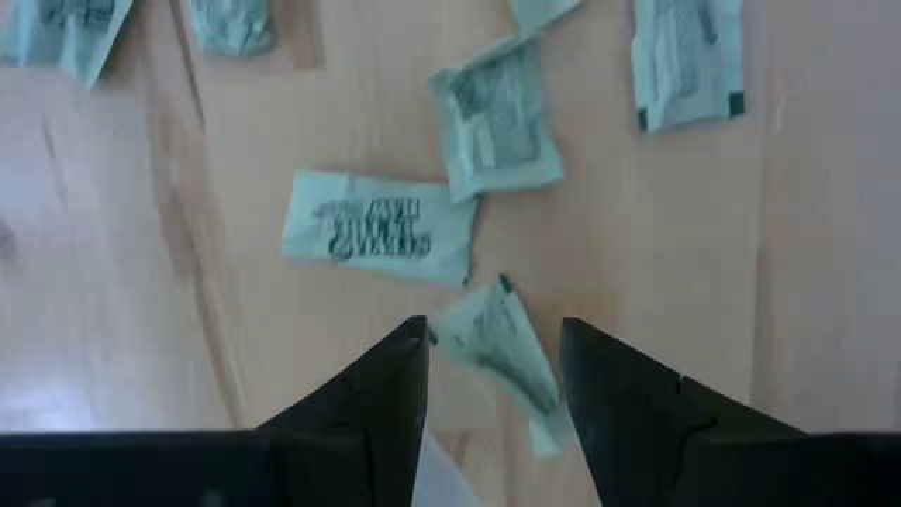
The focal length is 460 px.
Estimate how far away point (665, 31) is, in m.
0.128
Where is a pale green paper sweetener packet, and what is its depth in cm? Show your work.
Pixel: (368, 223)
Endpoints: (289, 210), (470, 238)
Apparent span = √((470 - 289)² + (238 - 210)²) = 183 px
Actual span ≈ 6.0 cm
Depth = focal length × actual span / apparent span = 460 × 6.0 / 183 = 15.1 cm
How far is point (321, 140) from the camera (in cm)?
14.6
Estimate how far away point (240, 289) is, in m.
0.159
